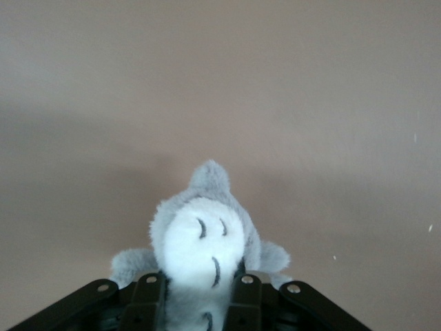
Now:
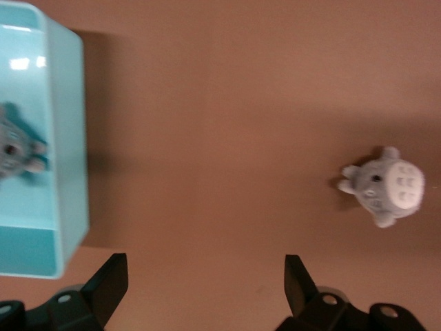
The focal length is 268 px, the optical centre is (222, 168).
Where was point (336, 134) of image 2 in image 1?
[176, 154]
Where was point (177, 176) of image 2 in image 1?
out of view
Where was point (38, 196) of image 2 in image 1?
out of view
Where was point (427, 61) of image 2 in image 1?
[314, 62]
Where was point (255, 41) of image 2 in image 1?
out of view
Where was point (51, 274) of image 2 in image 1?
out of view
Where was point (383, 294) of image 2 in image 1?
out of view
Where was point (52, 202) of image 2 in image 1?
out of view
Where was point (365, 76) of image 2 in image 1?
[222, 69]
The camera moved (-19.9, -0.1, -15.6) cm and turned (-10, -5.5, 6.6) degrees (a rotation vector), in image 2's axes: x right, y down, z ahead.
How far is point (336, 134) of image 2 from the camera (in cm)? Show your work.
Match in image 1: (176, 154)
Lens distortion: small
Corrected for the turn = (176, 154) rotated by (10, 5.5, -6.6) degrees = (197, 111)
Disparity in x = 197 - 336 = -139 px
Pixels from centre = 197 - 222 = -25 px
Depth = (focal length * move right - pixels from centre * move ahead) / disparity = (268 * (-19.9) - (-25) * (-15.6)) / (-139) = (-5333.2 - 390) / (-139) = -5723.2 / (-139) = 41.2 cm
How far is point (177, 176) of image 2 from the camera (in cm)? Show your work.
Match in image 1: out of view, so can't triangulate
Estimated depth ≈ 41.7 cm
